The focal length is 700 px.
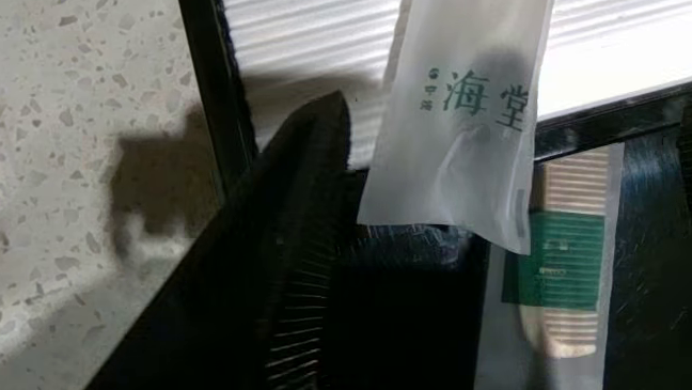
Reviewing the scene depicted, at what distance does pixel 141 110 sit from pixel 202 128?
0.020 metres

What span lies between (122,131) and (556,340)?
0.492ft

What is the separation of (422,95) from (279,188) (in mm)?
55

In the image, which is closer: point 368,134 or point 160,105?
point 368,134

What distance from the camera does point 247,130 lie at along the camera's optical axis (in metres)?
0.163

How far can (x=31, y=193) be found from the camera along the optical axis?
23.4cm

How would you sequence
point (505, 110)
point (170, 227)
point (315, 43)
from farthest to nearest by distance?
point (170, 227) → point (315, 43) → point (505, 110)

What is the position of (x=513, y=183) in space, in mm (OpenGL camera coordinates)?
(35, 2, -142)

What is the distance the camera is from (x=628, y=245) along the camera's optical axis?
0.203m

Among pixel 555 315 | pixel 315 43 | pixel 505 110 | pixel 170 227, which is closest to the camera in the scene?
pixel 505 110

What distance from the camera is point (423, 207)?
0.144 meters

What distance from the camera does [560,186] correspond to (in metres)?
0.202

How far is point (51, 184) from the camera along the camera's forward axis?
23.4 centimetres

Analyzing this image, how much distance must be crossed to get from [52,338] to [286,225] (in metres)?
0.162

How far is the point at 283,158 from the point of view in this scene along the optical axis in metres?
0.107

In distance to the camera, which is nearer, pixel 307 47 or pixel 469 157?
pixel 469 157

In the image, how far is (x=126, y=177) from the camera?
0.761ft

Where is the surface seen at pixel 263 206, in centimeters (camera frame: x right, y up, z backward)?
(-1.1, -0.1, -9.8)

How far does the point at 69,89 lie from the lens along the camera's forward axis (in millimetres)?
235

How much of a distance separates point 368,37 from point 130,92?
104 mm

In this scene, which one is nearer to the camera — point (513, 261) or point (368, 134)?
point (368, 134)

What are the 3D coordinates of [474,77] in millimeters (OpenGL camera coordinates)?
(27, 25, -142)

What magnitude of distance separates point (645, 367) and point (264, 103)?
13.7 centimetres
